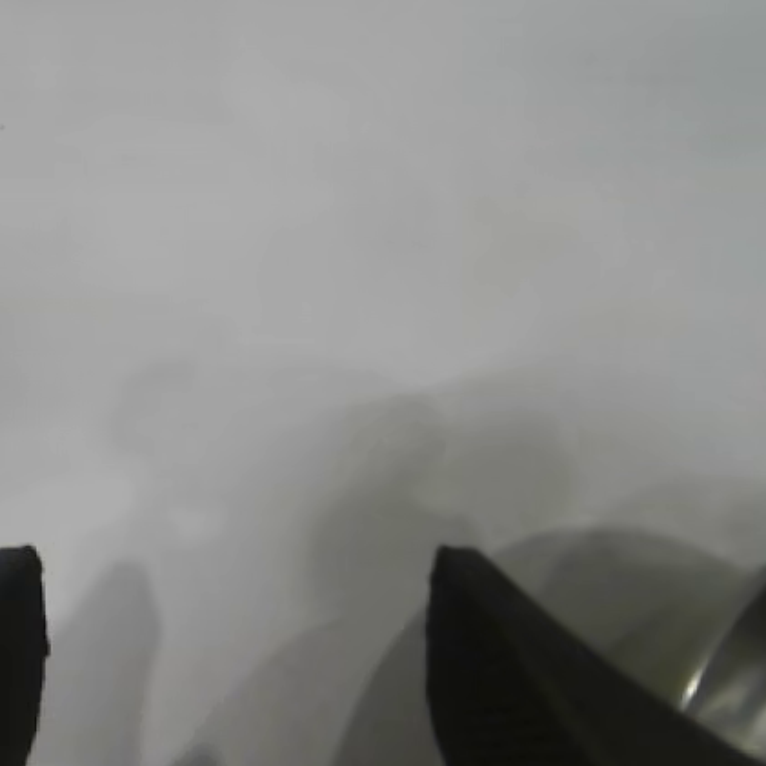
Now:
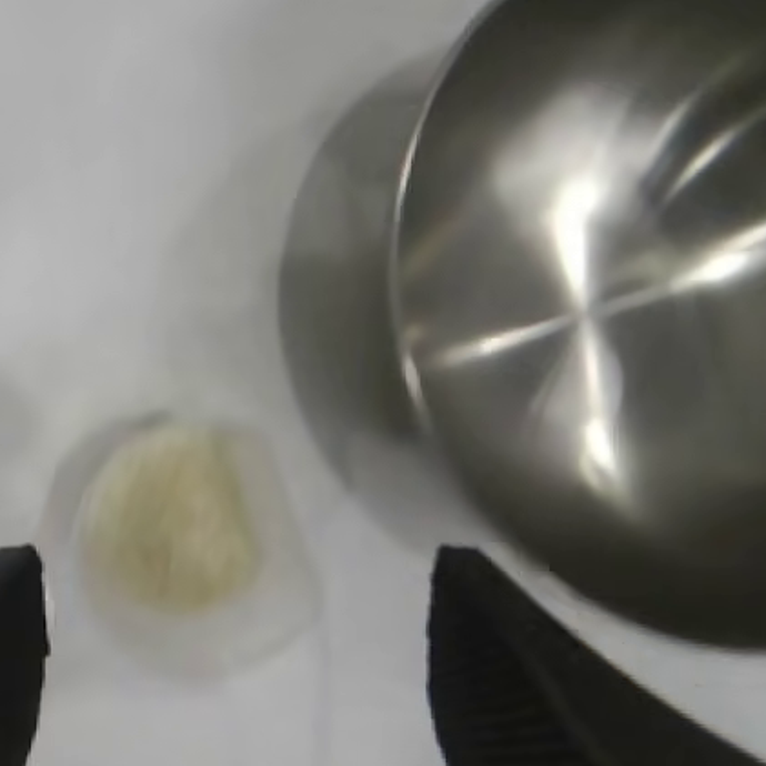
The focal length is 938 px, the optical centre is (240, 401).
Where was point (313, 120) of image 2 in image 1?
[379, 612]
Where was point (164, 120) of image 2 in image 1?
[196, 581]
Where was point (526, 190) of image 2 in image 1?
hidden
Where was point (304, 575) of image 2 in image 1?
out of view
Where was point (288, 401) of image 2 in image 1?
out of view
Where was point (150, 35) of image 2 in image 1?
[199, 468]
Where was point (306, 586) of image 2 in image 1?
out of view
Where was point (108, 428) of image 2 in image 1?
out of view
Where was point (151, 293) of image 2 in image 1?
out of view
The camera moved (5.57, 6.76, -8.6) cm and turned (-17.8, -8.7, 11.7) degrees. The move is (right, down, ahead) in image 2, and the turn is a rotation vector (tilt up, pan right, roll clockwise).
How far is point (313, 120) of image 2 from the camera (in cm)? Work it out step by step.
Match in image 1: (379, 612)
Lens distortion: small
Corrected for the turn = (379, 612) rotated by (17.8, 8.7, -11.7) degrees = (537, 273)
Disparity in x = 537 - 313 = 224 px
Pixels from centre = 537 - 240 = 297 px
Depth = (focal length * move right - pixels from centre * move ahead) / disparity = (938 * 5.57 - 297 * (-8.6)) / 224 = (5224.66 - (-2554.2)) / 224 = 7778.86 / 224 = 34.7 cm
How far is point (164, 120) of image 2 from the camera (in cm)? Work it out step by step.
Match in image 1: (196, 581)
Lens distortion: small
Corrected for the turn = (196, 581) rotated by (17.8, 8.7, -11.7) degrees = (346, 279)
Disparity in x = 346 - 164 = 182 px
Pixels from centre = 346 - 240 = 106 px
Depth = (focal length * move right - pixels from centre * move ahead) / disparity = (938 * 5.57 - 106 * (-8.6)) / 182 = (5224.66 - (-911.6)) / 182 = 6136.26 / 182 = 33.7 cm
